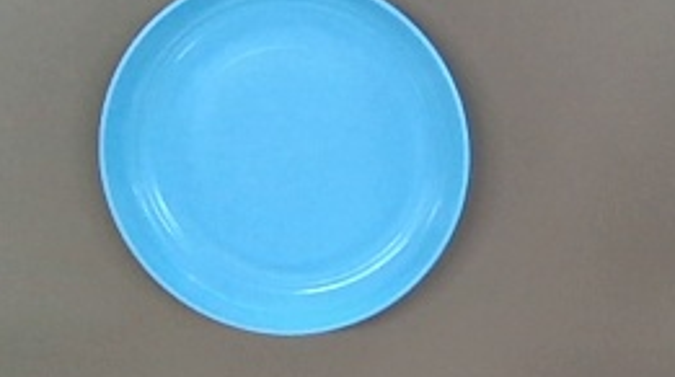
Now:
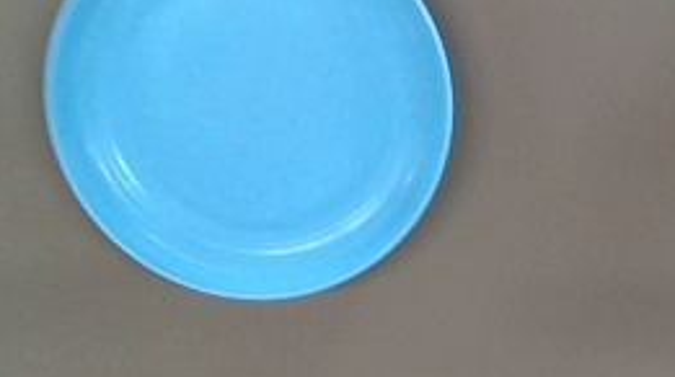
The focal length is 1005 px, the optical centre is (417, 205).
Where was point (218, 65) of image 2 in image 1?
[256, 118]
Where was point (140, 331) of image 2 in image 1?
[172, 366]
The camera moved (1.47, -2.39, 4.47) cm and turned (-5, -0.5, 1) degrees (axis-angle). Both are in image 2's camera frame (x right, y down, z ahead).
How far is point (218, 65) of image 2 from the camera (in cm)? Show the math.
Same point in image 1: (256, 118)
Lens distortion: small
Corrected for the turn = (256, 118) rotated by (5, 0.5, -1) degrees = (261, 32)
Parallax in x = 261 - 218 = 43 px
Pixels from centre = 261 - 417 = -156 px
Depth = (focal length · move right - pixels from centre · move ahead) / parallax = (1005 · 1.47 - (-156) · 4.47) / 43 = (1477.35 - (-697.32)) / 43 = 2174.67 / 43 = 50.6 cm
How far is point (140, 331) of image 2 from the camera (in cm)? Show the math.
Same point in image 1: (172, 366)
Lens distortion: small
Corrected for the turn = (172, 366) rotated by (5, 0.5, -1) degrees = (186, 281)
Parallax in y = 281 - 331 = -50 px
Pixels from centre = 281 - 205 = 76 px
Depth = (focal length · move down - pixels from centre · move ahead) / parallax = (1005 · (-2.39) - 76 · 4.47) / (-50) = (-2401.95 - 339.72) / (-50) = -2741.67 / (-50) = 54.8 cm
